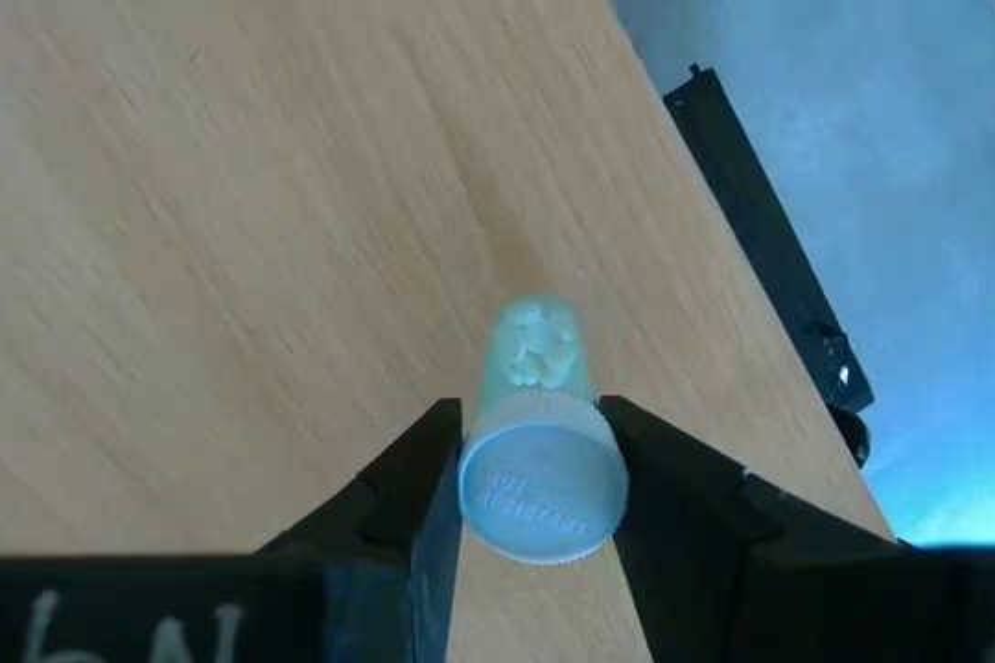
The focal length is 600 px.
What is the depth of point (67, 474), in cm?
14.2
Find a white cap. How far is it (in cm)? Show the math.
Position in the image: (540, 470)
Endpoints: (543, 391), (543, 564)
Span in pixels = 564 - 391 = 173 px
Real span ≈ 2.6 cm
Distance from the camera = focal length × real span / span in pixels = 600 × 2.6 / 173 = 9.0 cm
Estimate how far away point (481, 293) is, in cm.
14.8
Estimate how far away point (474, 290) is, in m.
0.15
